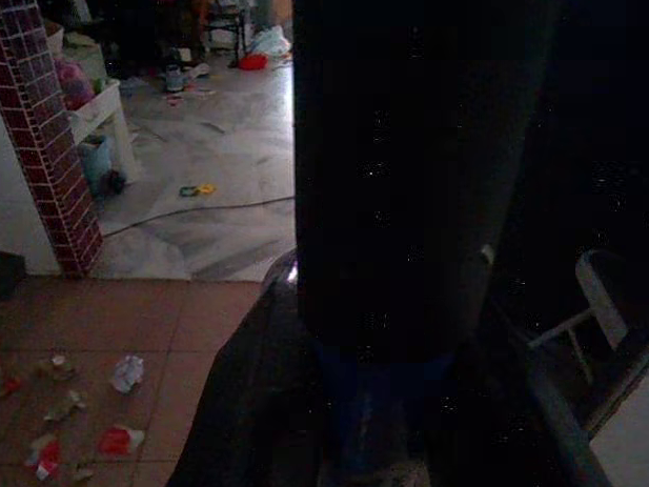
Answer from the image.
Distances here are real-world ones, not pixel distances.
A straight line from point [275, 343] to point [41, 362] would be 121.2cm long.
The distance between the lens and point [24, 118] is 99.4cm.
The camera is separated from point [333, 39] by 5.6cm.
Point [105, 101] has a depth from the camera of 145.1cm.
In camera coordinates, point [41, 362] has a depth of 102.7cm.
Seen from the camera, point [571, 323] lies at a depth of 100.2cm.
The distance separating point [333, 39] and point [105, 101] is roughly 165.3cm.
In this image, the depth of point [98, 409] is roughly 94.5cm.
